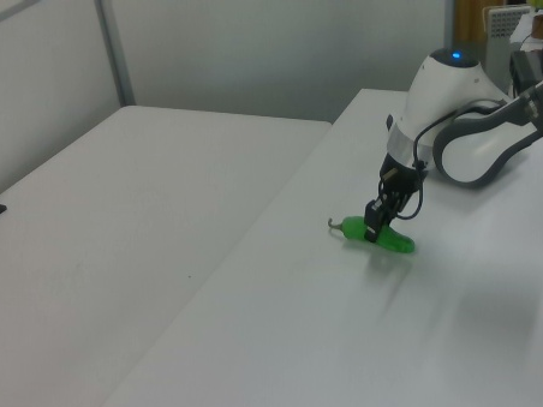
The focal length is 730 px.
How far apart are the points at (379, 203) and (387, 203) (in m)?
0.017
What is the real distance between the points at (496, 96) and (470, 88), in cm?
4.2
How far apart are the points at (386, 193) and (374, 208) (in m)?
0.033
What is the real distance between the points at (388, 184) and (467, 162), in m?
0.208
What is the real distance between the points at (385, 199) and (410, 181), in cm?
5.4
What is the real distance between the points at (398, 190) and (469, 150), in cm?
21.0
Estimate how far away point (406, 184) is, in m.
1.190
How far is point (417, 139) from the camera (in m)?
1.126
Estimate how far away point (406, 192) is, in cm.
120.3
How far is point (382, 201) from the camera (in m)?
1.213
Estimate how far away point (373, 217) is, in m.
1.226
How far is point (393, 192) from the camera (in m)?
1.209
